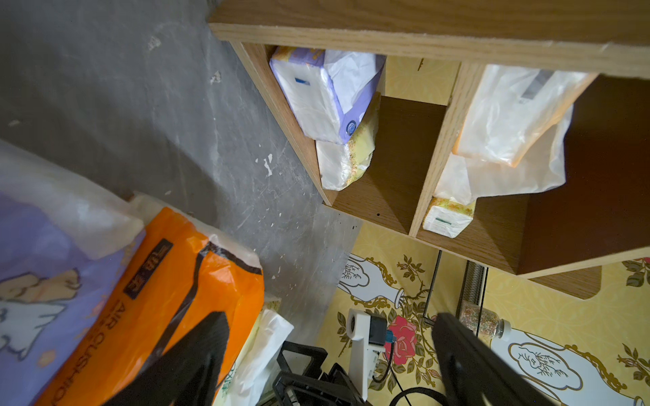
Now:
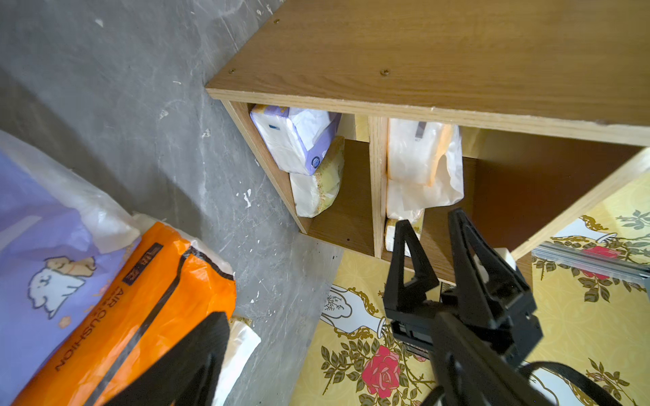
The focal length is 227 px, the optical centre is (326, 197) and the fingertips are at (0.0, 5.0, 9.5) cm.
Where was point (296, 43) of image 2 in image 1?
out of view
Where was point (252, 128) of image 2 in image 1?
[271, 81]
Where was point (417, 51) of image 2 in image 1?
out of view
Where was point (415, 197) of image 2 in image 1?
[486, 179]
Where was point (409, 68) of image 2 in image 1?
out of view
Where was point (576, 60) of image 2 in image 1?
out of view
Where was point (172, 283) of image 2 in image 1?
[188, 293]
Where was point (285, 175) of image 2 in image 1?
[310, 142]
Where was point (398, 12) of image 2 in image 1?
out of view
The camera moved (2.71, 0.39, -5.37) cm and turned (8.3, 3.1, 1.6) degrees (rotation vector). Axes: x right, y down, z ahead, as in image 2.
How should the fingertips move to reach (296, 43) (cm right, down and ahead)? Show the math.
Same point in image 1: out of view, so can't triangulate
Depth ≈ 22.8 cm
Right of the camera ≈ -3.0 cm
Down from the camera ≈ -14.4 cm
Offset = (right, down, depth) - fingertips = (-3.0, -14.4, 22.8) - (0.0, 5.0, 9.5) = (-3.0, -19.4, 13.3) cm
Would closing now pinch that exact spot? no
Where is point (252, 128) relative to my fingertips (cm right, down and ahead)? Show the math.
Same point in image 1: (271, 81)
Lens distortion: small, but non-square pixels can throw off triangulation
Depth ≈ 25.9 cm
Right of the camera ≈ -8.5 cm
Down from the camera ≈ -7.4 cm
Offset = (right, down, depth) - fingertips = (-8.5, -7.4, 25.9) - (0.0, 5.0, 9.5) = (-8.5, -12.4, 16.4) cm
Would closing now pinch that exact spot? no
